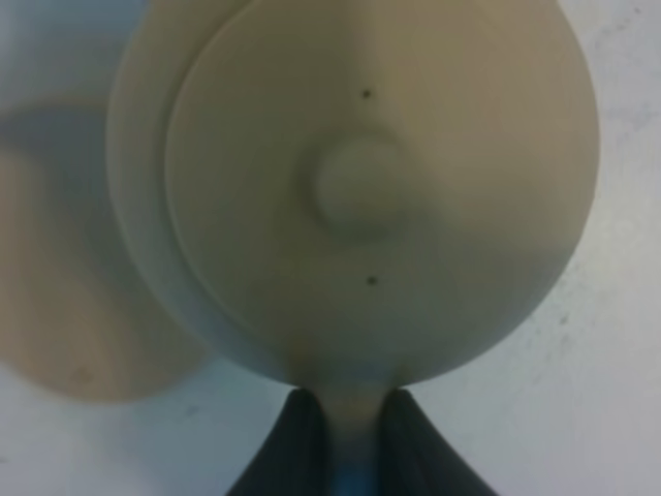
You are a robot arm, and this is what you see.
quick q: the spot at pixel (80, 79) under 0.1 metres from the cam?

No

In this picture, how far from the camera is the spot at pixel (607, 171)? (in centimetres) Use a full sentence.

In this image, the depth of the spot at pixel (607, 171) is roughly 19 centimetres.

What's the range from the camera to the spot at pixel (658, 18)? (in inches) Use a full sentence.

The spot at pixel (658, 18) appears at a camera distance of 7 inches.

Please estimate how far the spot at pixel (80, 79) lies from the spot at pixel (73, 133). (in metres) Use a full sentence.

The 3D distance between the spot at pixel (80, 79) and the spot at pixel (73, 133) comes to 0.02 metres.

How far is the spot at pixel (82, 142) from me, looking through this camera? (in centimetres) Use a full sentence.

Along the camera's viewing axis, the spot at pixel (82, 142) is 21 centimetres out.

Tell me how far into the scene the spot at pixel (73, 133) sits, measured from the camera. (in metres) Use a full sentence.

Seen from the camera, the spot at pixel (73, 133) lies at a depth of 0.21 metres.

